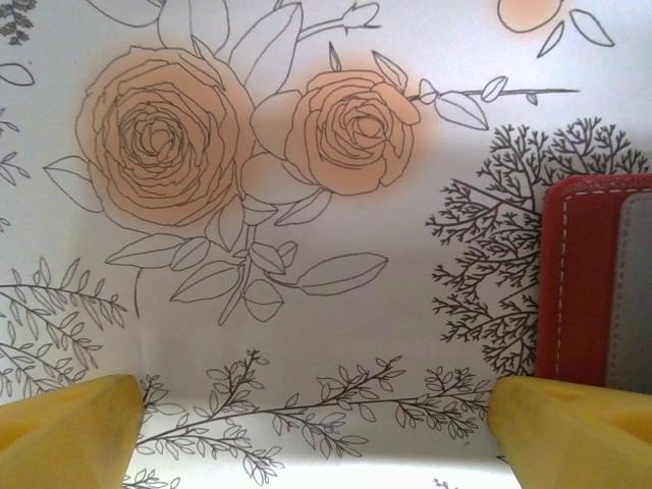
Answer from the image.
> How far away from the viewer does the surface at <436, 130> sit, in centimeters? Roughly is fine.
From the viewpoint of this photo, the surface at <436, 130> is 8 cm away.
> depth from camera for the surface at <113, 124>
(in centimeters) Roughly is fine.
The estimated depth of the surface at <113, 124> from the camera is 9 cm.
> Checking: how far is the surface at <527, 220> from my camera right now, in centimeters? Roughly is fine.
From the lens, the surface at <527, 220> is about 8 cm away.
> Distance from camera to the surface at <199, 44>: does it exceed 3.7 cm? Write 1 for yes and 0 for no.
1
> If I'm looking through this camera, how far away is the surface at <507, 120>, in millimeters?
Relative to the camera, the surface at <507, 120> sits at a depth of 81 mm.
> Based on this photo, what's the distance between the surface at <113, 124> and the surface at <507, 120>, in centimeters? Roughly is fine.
Straight-line distance, the surface at <113, 124> to the surface at <507, 120>: 8 cm.
